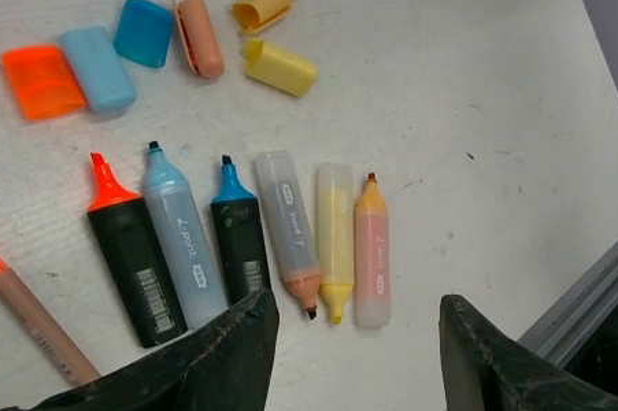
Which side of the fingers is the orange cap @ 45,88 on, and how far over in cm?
left by 15.2

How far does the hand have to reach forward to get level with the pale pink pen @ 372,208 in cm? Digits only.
16.3

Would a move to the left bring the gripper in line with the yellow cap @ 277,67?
Yes.

